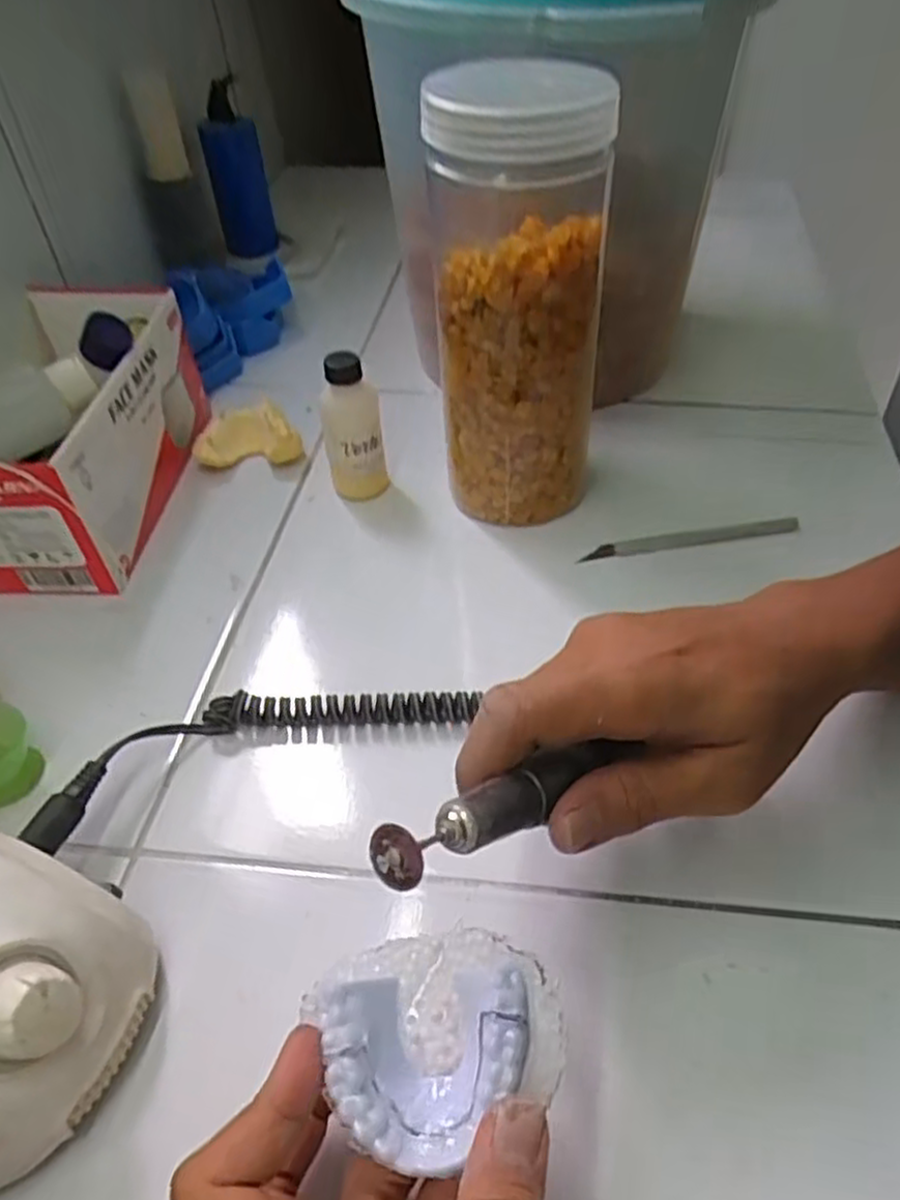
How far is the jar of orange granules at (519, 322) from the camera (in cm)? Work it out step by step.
Opposite edges: (519, 58), (519, 527)
Physical size ≈ 26.0 cm
Size in pixels = 527 - 58 = 469 px
Focal length ≈ 770 px
Depth = focal length · physical size / size in pixels = 770 · 26.0 / 469 = 42.7 cm
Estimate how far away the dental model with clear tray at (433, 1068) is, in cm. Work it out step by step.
Opposite edges: (301, 1022), (564, 1022)
Physical size ≈ 8.2 cm
Size in pixels = 564 - 301 = 263 px
Depth = focal length · physical size / size in pixels = 770 · 8.2 / 263 = 24.0 cm
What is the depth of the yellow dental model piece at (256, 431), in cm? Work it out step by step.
Opposite edges: (193, 448), (303, 443)
Physical size ≈ 7.6 cm
Size in pixels = √((303 - 193)² + (448 - 443)²) = 110 px
Depth = focal length · physical size / size in pixels = 770 · 7.6 / 110 = 53.2 cm
